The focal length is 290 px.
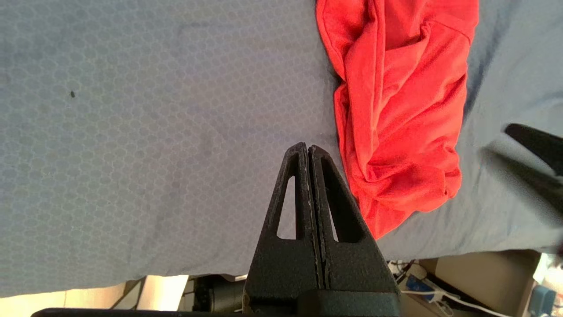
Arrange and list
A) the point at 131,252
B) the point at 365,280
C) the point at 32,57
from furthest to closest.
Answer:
the point at 131,252
the point at 32,57
the point at 365,280

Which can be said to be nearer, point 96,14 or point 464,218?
point 96,14

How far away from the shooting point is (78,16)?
18.3cm

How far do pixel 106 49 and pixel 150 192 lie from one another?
0.356 ft

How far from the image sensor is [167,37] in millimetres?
210

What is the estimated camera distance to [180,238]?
0.262m

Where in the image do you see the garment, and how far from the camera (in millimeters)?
(395,110), 306 millimeters

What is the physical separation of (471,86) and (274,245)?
49.7 centimetres

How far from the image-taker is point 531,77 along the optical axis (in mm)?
538

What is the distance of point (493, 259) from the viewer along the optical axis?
47.13 inches

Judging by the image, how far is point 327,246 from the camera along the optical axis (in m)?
0.079

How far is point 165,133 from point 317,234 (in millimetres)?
178

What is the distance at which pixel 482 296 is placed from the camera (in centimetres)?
121.9

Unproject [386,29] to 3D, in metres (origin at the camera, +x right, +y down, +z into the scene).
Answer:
(0.107, -0.135, 0.289)

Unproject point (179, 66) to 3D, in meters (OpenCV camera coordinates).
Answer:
(-0.077, -0.073, 0.218)

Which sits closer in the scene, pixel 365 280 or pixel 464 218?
pixel 365 280

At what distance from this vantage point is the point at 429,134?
0.337 m

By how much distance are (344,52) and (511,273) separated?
1337mm
